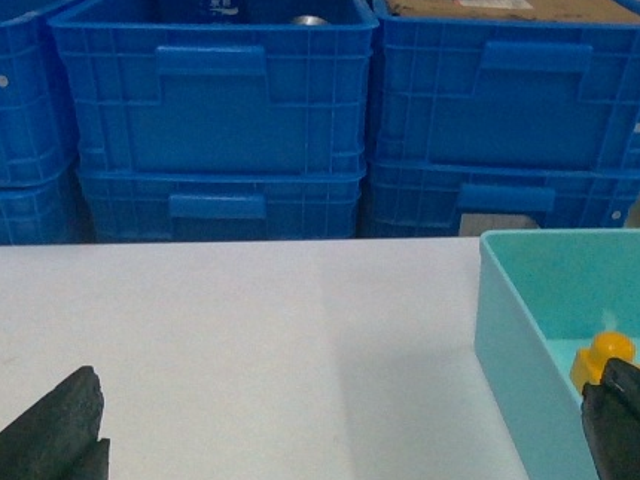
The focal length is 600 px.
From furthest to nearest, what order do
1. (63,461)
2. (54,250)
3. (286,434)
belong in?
(54,250), (286,434), (63,461)

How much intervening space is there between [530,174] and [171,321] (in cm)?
42.2

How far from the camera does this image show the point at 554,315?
1.577 feet

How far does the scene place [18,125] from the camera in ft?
1.85

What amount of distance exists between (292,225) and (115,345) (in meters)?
0.26

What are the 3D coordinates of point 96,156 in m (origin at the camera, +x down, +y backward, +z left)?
(-0.088, -0.627, 0.237)

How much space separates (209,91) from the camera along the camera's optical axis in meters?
0.59

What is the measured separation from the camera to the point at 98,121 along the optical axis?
60.6 cm

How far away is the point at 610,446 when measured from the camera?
0.314 feet

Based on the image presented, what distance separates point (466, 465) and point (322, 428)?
9.6cm

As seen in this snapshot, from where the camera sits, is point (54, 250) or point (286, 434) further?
point (54, 250)

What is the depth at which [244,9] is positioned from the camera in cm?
92.0

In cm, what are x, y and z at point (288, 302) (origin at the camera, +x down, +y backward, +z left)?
(5.6, -53.6, 2.9)

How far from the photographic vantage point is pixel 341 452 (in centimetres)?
39.3

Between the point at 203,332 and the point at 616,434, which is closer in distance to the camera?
the point at 616,434

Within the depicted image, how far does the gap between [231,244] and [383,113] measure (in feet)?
0.72

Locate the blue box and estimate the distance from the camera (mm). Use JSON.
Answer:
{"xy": [523, 358], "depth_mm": 370}

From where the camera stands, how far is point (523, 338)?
367mm
